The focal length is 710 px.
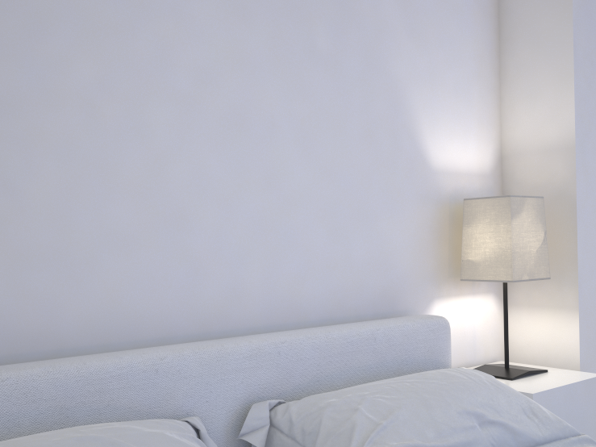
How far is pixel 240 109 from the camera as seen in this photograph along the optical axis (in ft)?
6.31

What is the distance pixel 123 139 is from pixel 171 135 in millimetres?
127

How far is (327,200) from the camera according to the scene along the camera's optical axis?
210cm

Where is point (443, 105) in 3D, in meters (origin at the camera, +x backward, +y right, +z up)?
(-2.43, 0.50, 0.40)

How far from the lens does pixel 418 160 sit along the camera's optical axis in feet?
7.69

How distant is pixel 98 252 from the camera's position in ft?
5.47

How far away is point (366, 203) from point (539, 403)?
2.56 feet

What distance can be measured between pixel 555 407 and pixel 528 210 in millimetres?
623

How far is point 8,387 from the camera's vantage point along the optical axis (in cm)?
137

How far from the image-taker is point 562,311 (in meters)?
2.42

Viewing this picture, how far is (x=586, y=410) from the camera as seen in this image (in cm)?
218

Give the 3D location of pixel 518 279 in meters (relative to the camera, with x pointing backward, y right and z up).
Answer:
(-2.21, 0.69, -0.18)

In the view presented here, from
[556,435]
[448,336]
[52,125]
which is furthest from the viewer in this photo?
[448,336]

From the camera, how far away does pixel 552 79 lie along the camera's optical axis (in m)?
2.46

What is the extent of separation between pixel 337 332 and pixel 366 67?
0.84 m

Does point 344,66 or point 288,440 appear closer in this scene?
point 288,440

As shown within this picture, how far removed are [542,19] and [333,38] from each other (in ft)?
2.78

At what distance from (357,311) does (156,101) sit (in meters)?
0.86

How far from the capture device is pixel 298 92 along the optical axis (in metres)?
2.05

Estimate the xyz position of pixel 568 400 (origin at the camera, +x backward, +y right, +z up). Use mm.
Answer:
(-2113, 818, -536)

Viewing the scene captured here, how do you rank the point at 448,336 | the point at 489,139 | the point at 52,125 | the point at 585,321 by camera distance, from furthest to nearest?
the point at 489,139, the point at 585,321, the point at 448,336, the point at 52,125

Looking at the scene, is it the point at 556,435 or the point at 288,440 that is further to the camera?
the point at 556,435

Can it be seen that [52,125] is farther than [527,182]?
No
